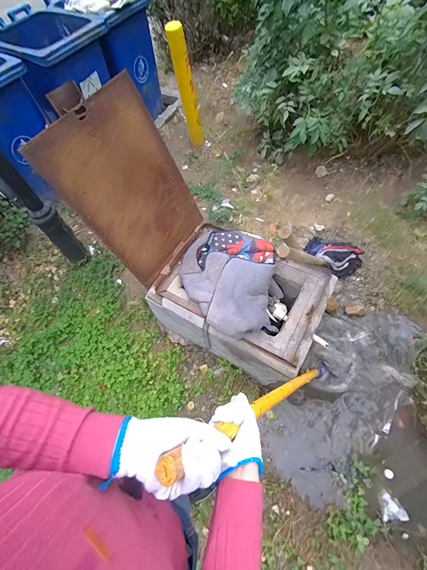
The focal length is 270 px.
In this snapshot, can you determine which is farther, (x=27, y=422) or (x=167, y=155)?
(x=167, y=155)

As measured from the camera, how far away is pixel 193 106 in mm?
2265

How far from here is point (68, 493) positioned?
0.25 metres

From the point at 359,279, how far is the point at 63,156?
5.654 ft

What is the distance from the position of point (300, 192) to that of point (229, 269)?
134.6 cm

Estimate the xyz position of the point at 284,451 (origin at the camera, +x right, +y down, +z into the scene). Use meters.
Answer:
(0.351, 0.824, 1.342)

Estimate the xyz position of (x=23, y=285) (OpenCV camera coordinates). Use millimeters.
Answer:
(-1441, 1, 2049)

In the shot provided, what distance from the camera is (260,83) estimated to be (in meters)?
2.01

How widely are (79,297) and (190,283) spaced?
0.98 metres

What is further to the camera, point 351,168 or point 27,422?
point 351,168

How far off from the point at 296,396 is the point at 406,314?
87.0 cm

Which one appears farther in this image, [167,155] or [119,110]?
[167,155]

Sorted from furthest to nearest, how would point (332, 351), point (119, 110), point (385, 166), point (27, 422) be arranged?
point (385, 166) > point (332, 351) > point (119, 110) > point (27, 422)

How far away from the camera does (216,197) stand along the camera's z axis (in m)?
2.22

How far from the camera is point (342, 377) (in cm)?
131.0

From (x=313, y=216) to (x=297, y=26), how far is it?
4.116 feet

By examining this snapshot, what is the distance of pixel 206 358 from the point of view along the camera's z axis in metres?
1.54

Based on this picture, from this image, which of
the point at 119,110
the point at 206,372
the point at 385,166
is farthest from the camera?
the point at 385,166

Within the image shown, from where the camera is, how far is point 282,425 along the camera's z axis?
1.40m

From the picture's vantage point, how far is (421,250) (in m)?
1.87

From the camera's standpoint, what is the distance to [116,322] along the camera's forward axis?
5.684ft

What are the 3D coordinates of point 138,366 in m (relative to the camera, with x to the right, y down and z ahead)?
(-0.430, 0.465, 1.548)

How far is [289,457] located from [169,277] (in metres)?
1.06
